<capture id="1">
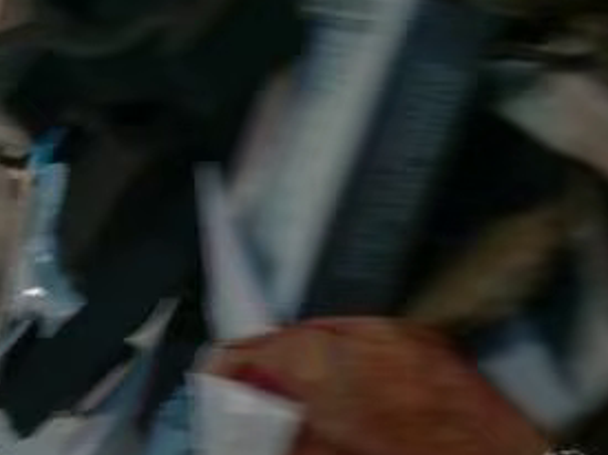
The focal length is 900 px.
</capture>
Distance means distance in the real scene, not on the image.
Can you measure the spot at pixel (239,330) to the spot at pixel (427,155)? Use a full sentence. The distance from the spot at pixel (239,330) to the spot at pixel (427,155) is 0.058 m.
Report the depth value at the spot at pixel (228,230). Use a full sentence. The distance between the lens and the spot at pixel (228,230) is 0.233 m.
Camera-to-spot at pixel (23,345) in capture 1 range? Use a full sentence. Measured from the camera, the spot at pixel (23,345) in capture 1 is 0.285 m away.
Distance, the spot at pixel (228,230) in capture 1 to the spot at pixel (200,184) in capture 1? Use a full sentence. The 3D distance between the spot at pixel (228,230) in capture 1 and the spot at pixel (200,184) in capture 1 comes to 0.040 m.
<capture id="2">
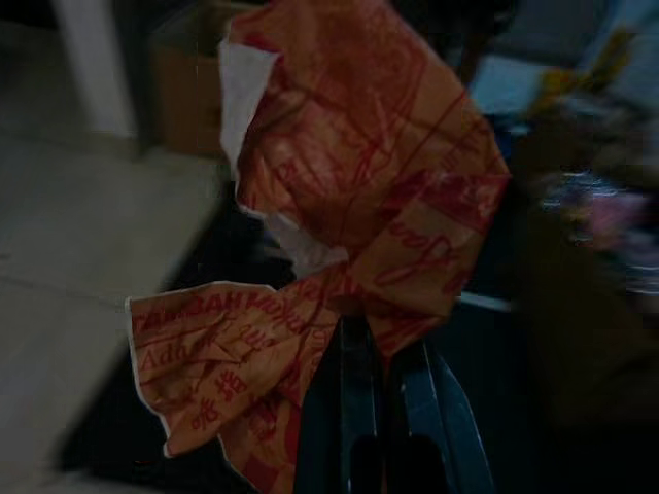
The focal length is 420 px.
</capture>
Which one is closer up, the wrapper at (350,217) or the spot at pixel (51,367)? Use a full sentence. Comparing the wrapper at (350,217) with the spot at pixel (51,367), the nearer to the camera is the wrapper at (350,217).
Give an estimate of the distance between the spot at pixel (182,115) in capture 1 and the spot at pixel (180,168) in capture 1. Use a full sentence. Going straight from the spot at pixel (182,115) in capture 1 to the spot at pixel (180,168) in capture 1 covers 0.016 m.
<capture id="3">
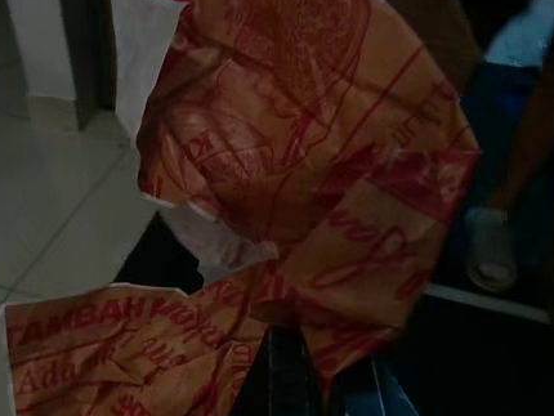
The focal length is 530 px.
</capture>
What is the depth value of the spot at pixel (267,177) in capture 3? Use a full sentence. Along the camera's viewing axis, the spot at pixel (267,177) in capture 3 is 0.092 m out.
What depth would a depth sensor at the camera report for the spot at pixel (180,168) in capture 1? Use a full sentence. The camera sees the spot at pixel (180,168) in capture 1 at a depth of 0.273 m.
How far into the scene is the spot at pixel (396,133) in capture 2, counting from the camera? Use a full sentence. Looking through the camera, the spot at pixel (396,133) in capture 2 is about 0.086 m away.
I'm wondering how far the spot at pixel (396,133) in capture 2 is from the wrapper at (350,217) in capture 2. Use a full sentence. Between the wrapper at (350,217) in capture 2 and the spot at pixel (396,133) in capture 2, the distance is 0.020 m.
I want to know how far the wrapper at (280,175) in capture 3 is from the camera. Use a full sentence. The distance between the lens and the wrapper at (280,175) in capture 3 is 0.091 m.
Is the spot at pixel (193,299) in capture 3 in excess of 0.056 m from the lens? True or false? True.
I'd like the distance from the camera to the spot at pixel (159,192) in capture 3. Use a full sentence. The spot at pixel (159,192) in capture 3 appears at a camera distance of 0.118 m.
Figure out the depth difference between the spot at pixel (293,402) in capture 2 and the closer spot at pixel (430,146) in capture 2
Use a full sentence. Taking the spot at pixel (430,146) in capture 2 as the reference, the spot at pixel (293,402) in capture 2 is farther away by 0.026 m.
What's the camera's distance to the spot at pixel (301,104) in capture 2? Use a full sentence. The spot at pixel (301,104) in capture 2 lies at roughly 0.098 m from the camera.
